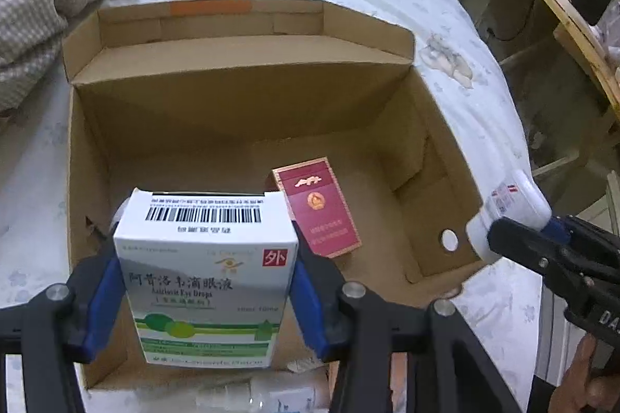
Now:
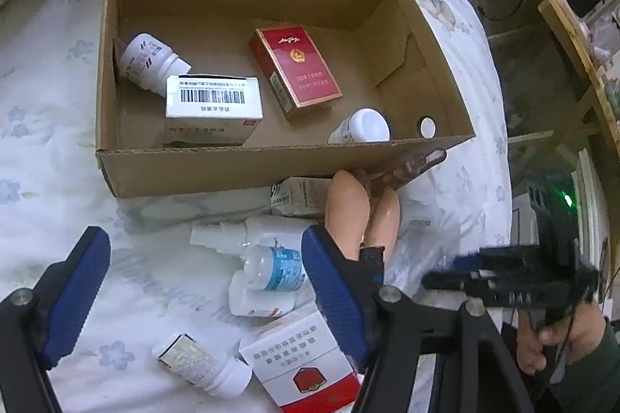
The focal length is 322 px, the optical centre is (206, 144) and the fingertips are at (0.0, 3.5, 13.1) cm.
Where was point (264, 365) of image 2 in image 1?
out of view
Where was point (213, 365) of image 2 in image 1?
out of view
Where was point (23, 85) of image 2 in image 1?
[19, 246]
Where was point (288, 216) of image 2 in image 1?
[295, 372]
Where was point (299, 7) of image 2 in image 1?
[303, 116]
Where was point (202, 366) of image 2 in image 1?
out of view
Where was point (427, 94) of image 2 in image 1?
[448, 207]
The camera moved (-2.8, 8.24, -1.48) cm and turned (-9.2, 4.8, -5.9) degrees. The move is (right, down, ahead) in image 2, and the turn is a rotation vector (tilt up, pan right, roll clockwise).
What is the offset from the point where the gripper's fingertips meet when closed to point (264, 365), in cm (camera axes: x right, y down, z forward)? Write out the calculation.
In image 1: out of view, so can't triangulate
Depth ≈ 16.9 cm
Right of the camera ≈ 3.7 cm
Down from the camera ≈ 14.2 cm
From the fingertips = (right, down, depth) - fingertips = (3.7, 14.2, 16.9) - (0.0, 3.5, 13.1) = (3.7, 10.7, 3.8) cm
Between the fingers? no
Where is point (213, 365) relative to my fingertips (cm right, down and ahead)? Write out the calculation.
In image 1: out of view, so can't triangulate
Depth ≈ 15.7 cm
Right of the camera ≈ 0.5 cm
Down from the camera ≈ 13.0 cm
From the fingertips = (right, down, depth) - fingertips = (0.5, 13.0, 15.7) - (0.0, 3.5, 13.1) = (0.5, 9.5, 2.6) cm
Between the fingers? no
